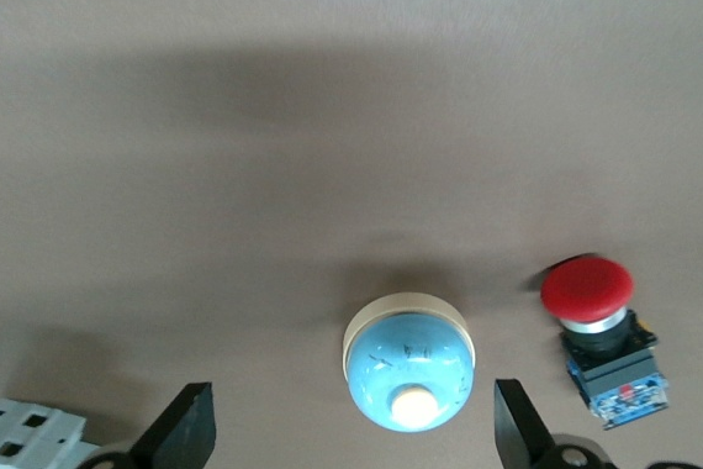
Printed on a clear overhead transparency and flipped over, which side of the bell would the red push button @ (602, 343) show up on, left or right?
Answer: Left
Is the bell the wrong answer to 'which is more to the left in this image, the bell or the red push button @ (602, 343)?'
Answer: No
